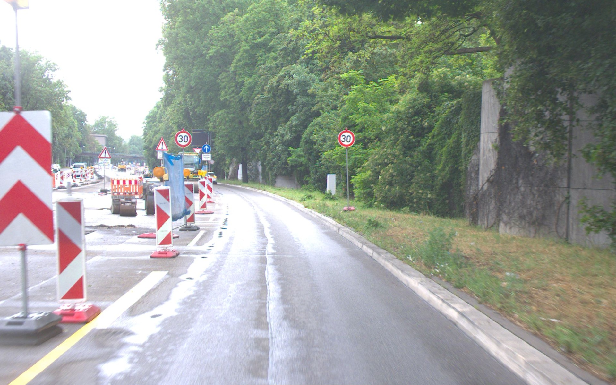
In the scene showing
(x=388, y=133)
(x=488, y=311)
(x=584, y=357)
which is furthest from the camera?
(x=388, y=133)

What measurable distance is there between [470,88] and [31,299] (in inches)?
1239

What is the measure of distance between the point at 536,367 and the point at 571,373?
0.84 feet

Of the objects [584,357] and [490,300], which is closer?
[584,357]

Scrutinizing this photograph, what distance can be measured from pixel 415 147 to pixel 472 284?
95.9 ft

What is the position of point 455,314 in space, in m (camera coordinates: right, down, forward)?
(1.58, 1.33, 11.69)

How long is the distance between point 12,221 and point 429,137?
33.6 meters

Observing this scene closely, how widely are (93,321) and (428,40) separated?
26563 millimetres

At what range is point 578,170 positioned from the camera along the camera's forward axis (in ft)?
80.8

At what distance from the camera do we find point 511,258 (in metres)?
16.6

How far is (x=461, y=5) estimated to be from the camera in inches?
1147

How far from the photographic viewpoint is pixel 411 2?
2735cm

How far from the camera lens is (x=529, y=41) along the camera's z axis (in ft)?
64.3

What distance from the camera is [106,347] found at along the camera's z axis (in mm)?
9720

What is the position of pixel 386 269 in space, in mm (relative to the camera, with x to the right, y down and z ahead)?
(1307, 1301, 17923)

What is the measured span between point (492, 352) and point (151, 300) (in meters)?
5.08

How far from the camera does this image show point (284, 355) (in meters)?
9.40

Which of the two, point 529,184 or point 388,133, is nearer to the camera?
point 529,184

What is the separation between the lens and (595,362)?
26.4ft

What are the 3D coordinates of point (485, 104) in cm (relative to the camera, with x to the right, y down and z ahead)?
(581, -270, 3548)

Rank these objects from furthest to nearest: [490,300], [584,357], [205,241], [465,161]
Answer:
[465,161]
[205,241]
[490,300]
[584,357]

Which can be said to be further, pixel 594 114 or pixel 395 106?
pixel 395 106

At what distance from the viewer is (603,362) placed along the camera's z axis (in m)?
8.05
